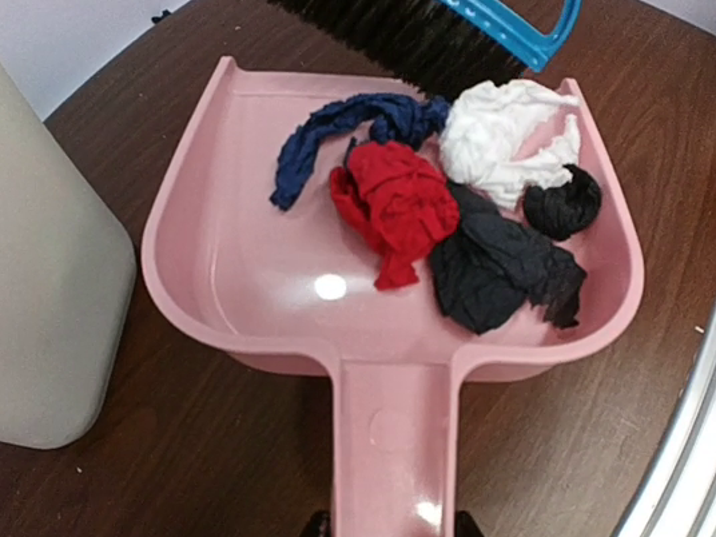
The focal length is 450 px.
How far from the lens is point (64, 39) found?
1.515 feet

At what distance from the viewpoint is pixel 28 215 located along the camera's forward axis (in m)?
0.193

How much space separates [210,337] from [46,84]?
1.974 feet

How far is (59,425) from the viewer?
8.92 inches

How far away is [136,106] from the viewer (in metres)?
0.427

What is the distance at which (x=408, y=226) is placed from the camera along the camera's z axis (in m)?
0.123

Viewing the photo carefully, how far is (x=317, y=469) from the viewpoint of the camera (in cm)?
23.0

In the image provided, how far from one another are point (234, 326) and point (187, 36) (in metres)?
0.503

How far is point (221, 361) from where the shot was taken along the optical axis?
27.0 centimetres

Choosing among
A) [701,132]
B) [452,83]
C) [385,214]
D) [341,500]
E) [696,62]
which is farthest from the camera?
[696,62]

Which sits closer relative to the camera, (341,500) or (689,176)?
(341,500)

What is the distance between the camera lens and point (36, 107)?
476 millimetres

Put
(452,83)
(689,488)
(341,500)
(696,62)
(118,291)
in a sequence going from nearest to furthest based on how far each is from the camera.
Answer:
(341,500) → (452,83) → (689,488) → (118,291) → (696,62)

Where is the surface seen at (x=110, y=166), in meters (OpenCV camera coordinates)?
(-0.240, -0.101, 0.385)

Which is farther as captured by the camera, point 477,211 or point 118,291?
point 118,291

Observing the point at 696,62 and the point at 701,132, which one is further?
the point at 696,62

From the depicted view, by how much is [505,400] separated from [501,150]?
0.498 ft

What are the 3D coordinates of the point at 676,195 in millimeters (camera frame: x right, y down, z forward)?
(239, -60, 278)

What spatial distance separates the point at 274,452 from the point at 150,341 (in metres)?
0.120

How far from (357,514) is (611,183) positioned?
4.62 inches

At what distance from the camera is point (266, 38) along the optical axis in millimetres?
446

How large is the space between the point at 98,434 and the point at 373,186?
0.862ft

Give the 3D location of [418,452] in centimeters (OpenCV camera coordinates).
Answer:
(1.2, 3.7, 8.5)
